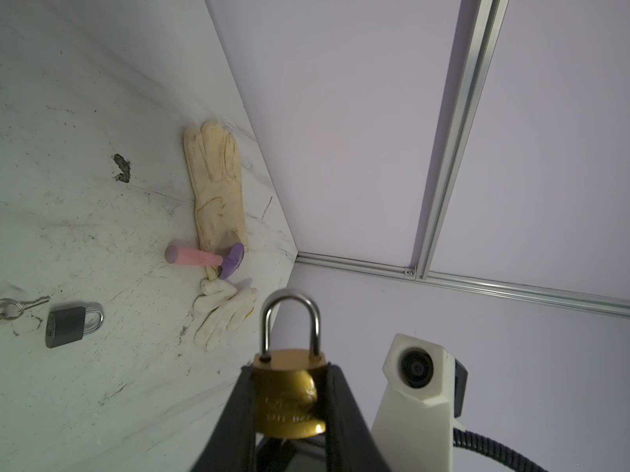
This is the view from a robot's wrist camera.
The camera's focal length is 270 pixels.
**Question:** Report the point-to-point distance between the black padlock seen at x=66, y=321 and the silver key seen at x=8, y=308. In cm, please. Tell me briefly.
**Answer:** Close to 4.5 centimeters.

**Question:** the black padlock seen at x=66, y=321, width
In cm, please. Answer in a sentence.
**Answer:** I'd estimate 3.3 centimeters.

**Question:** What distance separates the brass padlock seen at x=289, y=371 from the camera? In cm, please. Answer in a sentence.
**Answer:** The depth is 8.5 centimeters.

